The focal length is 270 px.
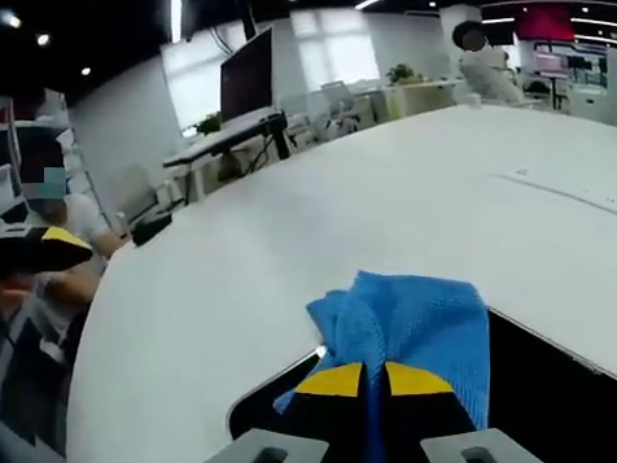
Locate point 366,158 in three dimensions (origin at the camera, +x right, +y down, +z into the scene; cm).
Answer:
(9.9, -12.9, 46.0)

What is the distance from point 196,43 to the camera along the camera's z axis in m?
3.25

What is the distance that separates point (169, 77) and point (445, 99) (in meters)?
4.10

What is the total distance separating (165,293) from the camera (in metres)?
0.28

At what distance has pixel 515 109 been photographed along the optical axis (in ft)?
2.06

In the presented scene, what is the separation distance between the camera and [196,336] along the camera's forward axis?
199 mm

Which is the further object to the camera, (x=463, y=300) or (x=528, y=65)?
(x=528, y=65)

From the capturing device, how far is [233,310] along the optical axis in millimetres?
213

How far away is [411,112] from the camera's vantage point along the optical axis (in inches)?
122.92

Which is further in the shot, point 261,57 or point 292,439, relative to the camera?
point 261,57

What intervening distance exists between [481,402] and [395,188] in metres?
0.27

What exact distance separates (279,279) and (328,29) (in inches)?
201.10

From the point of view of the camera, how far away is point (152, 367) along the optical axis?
18.0 cm

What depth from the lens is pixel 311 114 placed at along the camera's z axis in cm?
392.6

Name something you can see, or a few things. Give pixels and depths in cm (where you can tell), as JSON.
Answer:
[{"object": "mirror", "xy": [578, 426]}, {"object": "cloth", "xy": [410, 324], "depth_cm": 11.4}]

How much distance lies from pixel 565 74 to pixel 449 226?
2720mm

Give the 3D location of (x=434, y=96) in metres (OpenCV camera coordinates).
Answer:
(1.634, -1.885, 3.095)

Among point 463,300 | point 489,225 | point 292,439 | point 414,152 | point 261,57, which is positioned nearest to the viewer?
point 292,439
